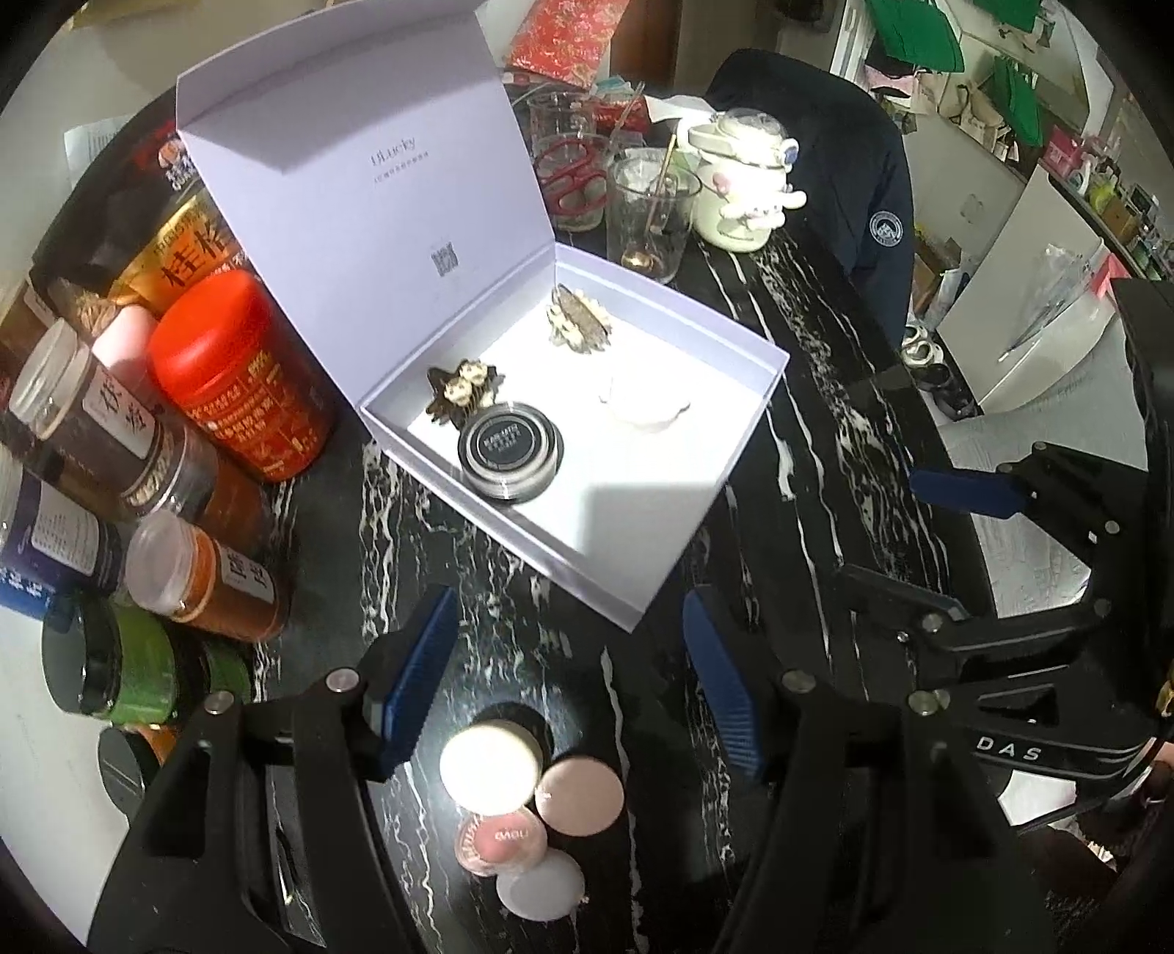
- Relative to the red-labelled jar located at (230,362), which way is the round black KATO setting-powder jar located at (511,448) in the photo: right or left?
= right
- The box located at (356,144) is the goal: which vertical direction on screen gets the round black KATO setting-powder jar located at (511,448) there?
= up
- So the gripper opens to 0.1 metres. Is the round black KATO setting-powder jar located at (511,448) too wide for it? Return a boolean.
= false
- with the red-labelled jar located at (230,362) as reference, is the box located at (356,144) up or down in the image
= up
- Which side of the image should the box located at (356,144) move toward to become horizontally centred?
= right
